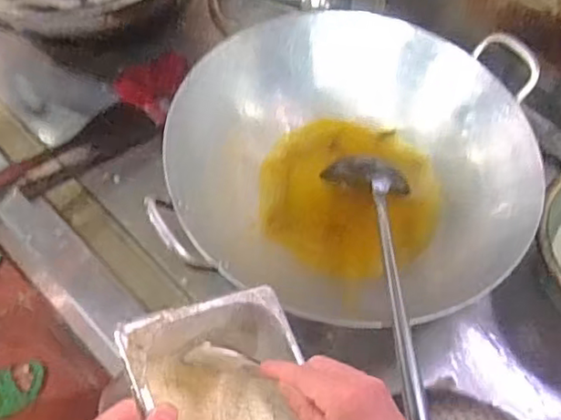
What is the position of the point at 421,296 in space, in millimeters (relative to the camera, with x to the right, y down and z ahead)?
(188, 115, 805)

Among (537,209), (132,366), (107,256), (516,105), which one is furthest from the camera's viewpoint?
(107,256)

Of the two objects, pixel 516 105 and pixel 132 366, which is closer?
pixel 132 366

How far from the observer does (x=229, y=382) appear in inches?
24.89

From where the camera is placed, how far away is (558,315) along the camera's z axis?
33.45 inches

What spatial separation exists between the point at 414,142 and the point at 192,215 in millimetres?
376

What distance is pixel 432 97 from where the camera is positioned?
910 millimetres

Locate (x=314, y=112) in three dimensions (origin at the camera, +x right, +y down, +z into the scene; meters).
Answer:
(0.054, -0.155, 0.969)

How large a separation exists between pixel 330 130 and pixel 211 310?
0.484 meters

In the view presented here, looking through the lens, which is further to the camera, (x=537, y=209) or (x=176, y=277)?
(x=176, y=277)

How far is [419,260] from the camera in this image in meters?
0.845

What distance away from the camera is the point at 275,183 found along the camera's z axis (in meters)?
0.900

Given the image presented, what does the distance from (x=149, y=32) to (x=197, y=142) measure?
414 millimetres

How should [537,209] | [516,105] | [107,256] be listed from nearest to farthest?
[537,209]
[516,105]
[107,256]

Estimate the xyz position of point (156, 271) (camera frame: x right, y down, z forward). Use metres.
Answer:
(-0.183, 0.090, 0.920)

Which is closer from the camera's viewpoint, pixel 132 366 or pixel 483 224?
pixel 132 366

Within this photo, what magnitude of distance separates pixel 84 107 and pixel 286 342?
2.101ft

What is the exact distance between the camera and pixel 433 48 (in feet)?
2.923

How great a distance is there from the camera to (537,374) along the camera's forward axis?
83.1cm

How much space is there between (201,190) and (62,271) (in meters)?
0.248

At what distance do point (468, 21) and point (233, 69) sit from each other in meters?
0.394

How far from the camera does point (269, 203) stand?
0.882 meters

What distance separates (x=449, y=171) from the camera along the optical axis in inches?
35.38
